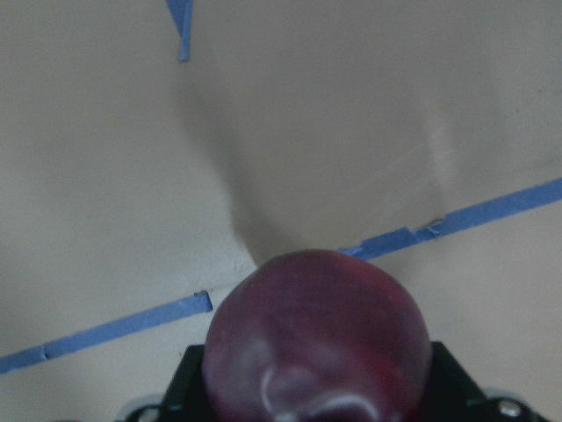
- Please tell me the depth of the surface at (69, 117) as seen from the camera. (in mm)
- about 161 mm
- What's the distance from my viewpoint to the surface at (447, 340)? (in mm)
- about 196 mm
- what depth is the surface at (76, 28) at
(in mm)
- about 148 mm
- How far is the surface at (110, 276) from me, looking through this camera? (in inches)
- about 7.5 in
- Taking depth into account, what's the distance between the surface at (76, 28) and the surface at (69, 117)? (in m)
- about 0.033 m
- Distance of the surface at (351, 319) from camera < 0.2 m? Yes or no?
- yes
